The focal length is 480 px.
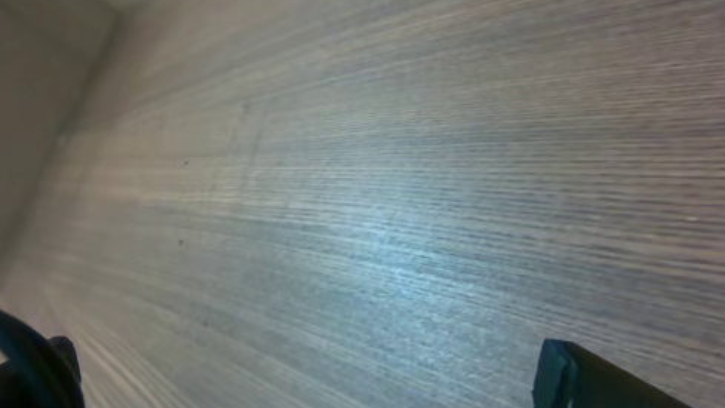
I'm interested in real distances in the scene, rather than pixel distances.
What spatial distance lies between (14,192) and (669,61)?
913 millimetres

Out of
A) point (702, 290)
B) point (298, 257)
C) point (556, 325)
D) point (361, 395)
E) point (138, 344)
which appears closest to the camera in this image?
point (702, 290)

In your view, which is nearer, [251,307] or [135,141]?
[251,307]

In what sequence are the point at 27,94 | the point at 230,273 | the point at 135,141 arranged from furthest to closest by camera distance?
the point at 27,94 > the point at 135,141 > the point at 230,273

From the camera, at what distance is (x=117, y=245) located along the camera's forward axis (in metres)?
0.463

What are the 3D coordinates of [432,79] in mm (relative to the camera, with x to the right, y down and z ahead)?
(39, -71, 274)

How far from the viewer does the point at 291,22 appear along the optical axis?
409 millimetres

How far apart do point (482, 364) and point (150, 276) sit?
0.989 ft

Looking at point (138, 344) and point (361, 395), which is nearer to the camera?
point (361, 395)

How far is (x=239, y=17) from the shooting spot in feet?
1.604

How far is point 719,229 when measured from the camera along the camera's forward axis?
16.6 cm

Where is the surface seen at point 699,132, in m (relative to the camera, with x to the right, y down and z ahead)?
(0.119, -0.025, 0.181)

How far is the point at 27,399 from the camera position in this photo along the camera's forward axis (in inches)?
2.89

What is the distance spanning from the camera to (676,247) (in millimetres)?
172

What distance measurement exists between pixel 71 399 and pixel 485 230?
0.562 ft

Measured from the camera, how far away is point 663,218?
0.581ft

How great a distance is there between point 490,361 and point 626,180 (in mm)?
86

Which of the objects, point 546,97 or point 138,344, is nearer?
point 546,97

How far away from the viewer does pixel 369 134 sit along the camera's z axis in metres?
0.289

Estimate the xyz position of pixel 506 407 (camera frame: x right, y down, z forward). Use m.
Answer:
(0.052, 0.075, 0.185)

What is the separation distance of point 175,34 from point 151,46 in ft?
0.246

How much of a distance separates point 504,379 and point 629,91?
0.124 m

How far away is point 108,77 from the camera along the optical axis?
0.746 m
